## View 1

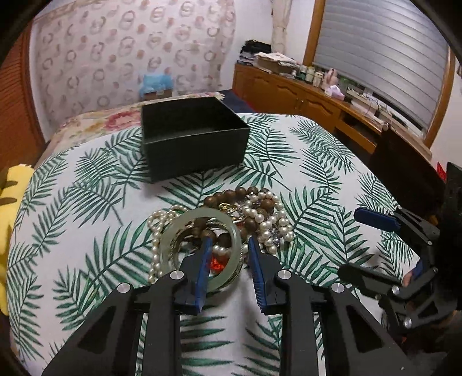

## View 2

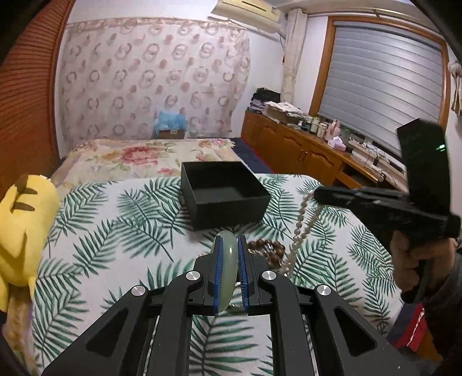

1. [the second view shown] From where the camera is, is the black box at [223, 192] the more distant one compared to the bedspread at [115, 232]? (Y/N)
Y.
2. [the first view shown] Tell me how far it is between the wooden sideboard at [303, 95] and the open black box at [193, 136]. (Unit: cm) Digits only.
144.8
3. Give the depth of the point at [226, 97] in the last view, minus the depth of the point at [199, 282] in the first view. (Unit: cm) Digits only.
188.2
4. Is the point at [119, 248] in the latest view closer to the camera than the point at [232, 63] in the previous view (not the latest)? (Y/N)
Y.
